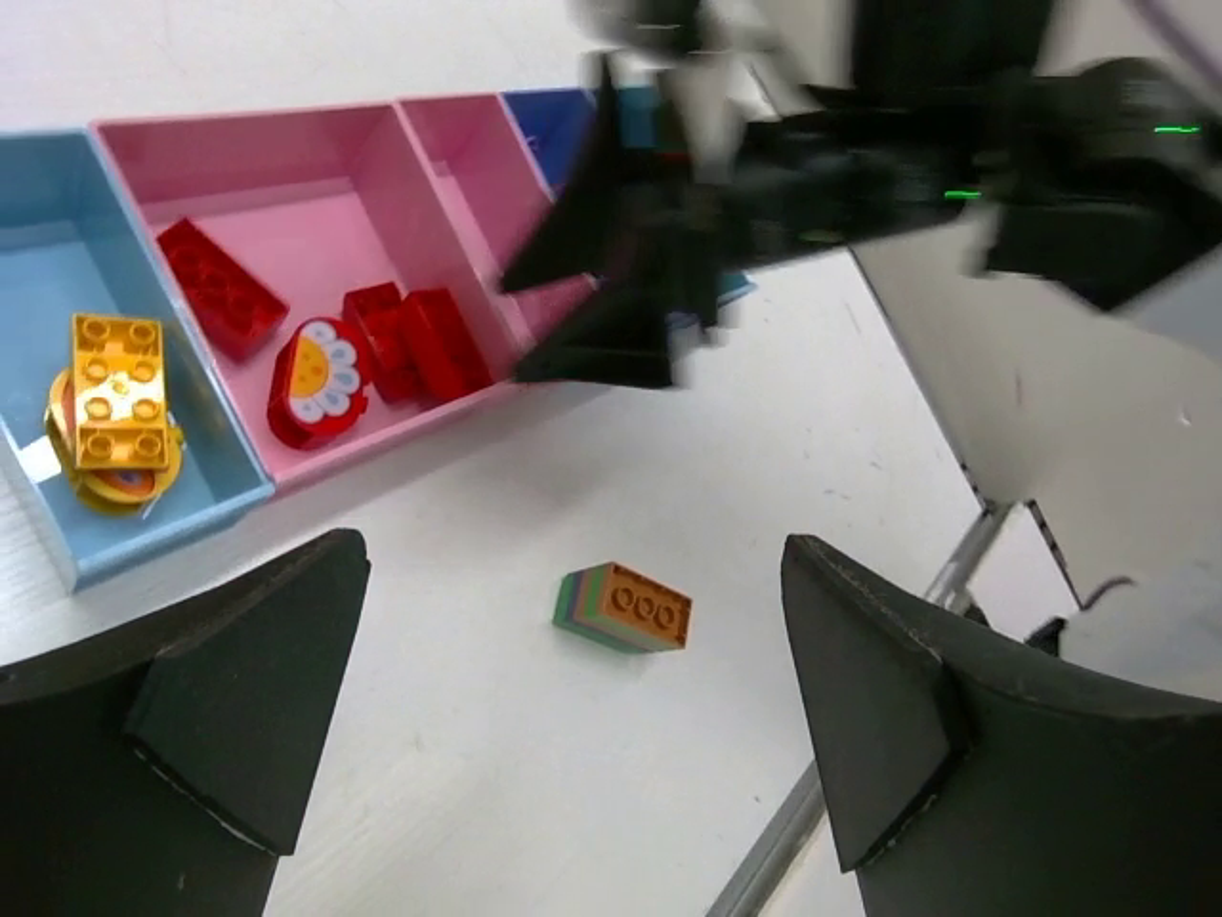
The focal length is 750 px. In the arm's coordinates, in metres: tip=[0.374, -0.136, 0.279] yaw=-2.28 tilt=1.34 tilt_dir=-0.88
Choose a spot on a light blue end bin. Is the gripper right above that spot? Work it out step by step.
Light blue end bin: at (73, 247)
Where the gripper would land: (248, 676)
Gap right in the image ≈ -0.114 m
Gap up in the image ≈ 0.184 m
Image right, in the arm's axes = (cos(yaw), sin(yaw)) = (cos(-2.28), sin(-2.28)) = (-0.651, -0.759)
Image up, in the arm's axes = (-sin(yaw), cos(yaw)) = (0.759, -0.651)
Move = gap right × image right + gap up × image up = -0.114 × (-0.651, -0.759) + 0.184 × (0.759, -0.651) = (0.214, -0.033) m
Goal = tip + move = (0.374, -0.136) + (0.214, -0.033) = (0.588, -0.169) m
Length of the move = √(0.214² + (-0.033)²) = 0.217 m
Lined up (within 0.02 m)? 0.217 ≥ 0.02, so no
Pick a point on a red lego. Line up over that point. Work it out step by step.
Red lego: at (239, 314)
Where the gripper would land: (248, 676)
Gap right in the image ≈ -0.041 m
Gap up in the image ≈ 0.164 m
Image right, in the arm's axes = (cos(yaw), sin(yaw)) = (cos(-2.28), sin(-2.28)) = (-0.651, -0.759)
Image up, in the arm's axes = (-sin(yaw), cos(yaw)) = (0.759, -0.651)
Move = gap right × image right + gap up × image up = -0.041 × (-0.651, -0.759) + 0.164 × (0.759, -0.651) = (0.151, -0.076) m
Goal = tip + move = (0.374, -0.136) + (0.151, -0.076) = (0.525, -0.212) m
Length of the move = √(0.151² + (-0.076)²) = 0.169 m
Lined up already (within 0.02 m)? 0.169 ≥ 0.02, so no
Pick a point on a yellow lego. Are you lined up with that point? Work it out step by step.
Yellow lego: at (121, 425)
Where the gripper would land: (248, 676)
Gap right in the image ≈ -0.077 m
Gap up in the image ≈ 0.085 m
Image right, in the arm's axes = (cos(yaw), sin(yaw)) = (cos(-2.28), sin(-2.28)) = (-0.651, -0.759)
Image up, in the arm's axes = (-sin(yaw), cos(yaw)) = (0.759, -0.651)
Move = gap right × image right + gap up × image up = -0.077 × (-0.651, -0.759) + 0.085 × (0.759, -0.651) = (0.115, 0.003) m
Goal = tip + move = (0.374, -0.136) + (0.115, 0.003) = (0.489, -0.133) m
Length of the move = √(0.115² + 0.003²) = 0.115 m
Lined up (within 0.02 m)? 0.115 ≥ 0.02, so no
